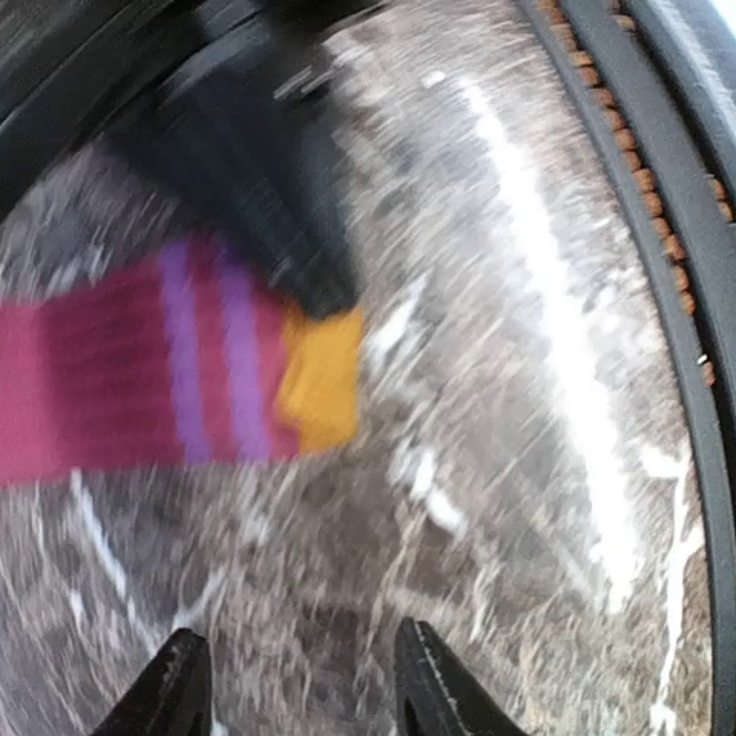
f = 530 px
Teleop check: in the wrist view, should I jog up or down to line up with the maroon sock, and how far? A rough figure will do. Answer in a sentence.
Answer:
In the eye-in-hand camera, the up/down gap between the gripper's aim and the maroon sock is 2 centimeters up.
How far left or right of the fingertips is the maroon sock? A rough figure will do. Answer in a sentence.
Answer:
In the left-right direction, the maroon sock is displaced from the claw by 5 centimeters left.
Suppose you drive the end effector forward by 20 centimeters. Would you still come up short of the maroon sock? (Y/N)
Answer:
N
